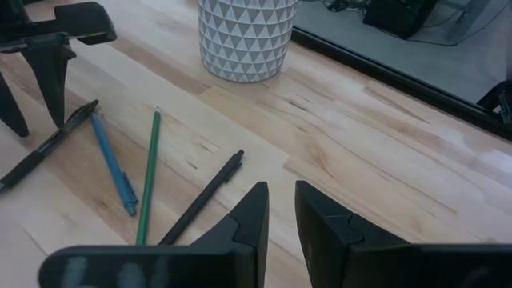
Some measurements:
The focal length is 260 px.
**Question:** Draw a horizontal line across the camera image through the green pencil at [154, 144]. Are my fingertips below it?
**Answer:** Yes.

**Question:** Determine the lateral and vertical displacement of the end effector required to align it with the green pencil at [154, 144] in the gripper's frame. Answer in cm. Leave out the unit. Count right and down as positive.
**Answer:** -12.6, 4.6

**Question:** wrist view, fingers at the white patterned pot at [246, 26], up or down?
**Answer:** up

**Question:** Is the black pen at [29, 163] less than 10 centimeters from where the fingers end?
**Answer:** No.

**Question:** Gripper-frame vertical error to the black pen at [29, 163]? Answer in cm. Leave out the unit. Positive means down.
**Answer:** 5.1

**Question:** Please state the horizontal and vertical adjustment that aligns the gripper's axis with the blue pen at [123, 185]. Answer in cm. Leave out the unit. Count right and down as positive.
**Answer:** -14.1, 7.0

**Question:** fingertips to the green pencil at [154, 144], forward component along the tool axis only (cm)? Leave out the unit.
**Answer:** 17.5

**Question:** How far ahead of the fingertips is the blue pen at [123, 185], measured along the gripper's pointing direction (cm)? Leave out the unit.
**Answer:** 12.7

